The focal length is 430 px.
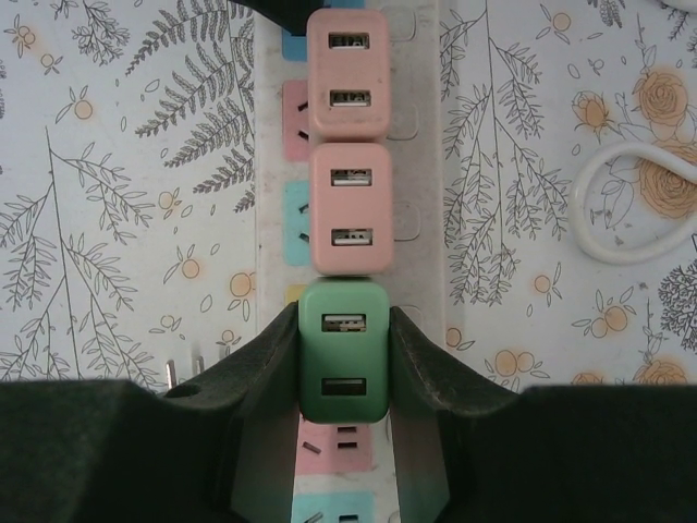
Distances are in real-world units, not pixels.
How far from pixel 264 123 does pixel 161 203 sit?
6.7 cm

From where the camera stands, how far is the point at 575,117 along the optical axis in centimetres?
21.4

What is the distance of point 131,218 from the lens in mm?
198

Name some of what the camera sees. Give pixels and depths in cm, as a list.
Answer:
- white power strip (419, 162): 17.3 cm

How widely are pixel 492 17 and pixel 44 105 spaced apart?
21.9 centimetres

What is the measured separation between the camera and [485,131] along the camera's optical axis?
0.211 metres

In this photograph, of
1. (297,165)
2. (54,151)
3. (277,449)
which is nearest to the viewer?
(277,449)

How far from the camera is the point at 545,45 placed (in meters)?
0.214

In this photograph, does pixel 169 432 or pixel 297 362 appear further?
pixel 297 362

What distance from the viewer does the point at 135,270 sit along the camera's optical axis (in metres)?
0.198

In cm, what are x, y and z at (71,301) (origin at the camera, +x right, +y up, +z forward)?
(-12.9, -1.9, 19.5)

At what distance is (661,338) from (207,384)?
9.03 inches

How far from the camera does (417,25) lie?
17.4 cm

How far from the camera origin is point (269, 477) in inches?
2.87

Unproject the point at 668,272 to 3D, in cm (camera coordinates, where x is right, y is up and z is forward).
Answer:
(16.1, -0.7, 21.6)

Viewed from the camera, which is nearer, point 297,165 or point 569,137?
point 297,165

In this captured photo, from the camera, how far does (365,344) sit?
12.2 cm

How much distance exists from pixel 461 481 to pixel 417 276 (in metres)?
0.121
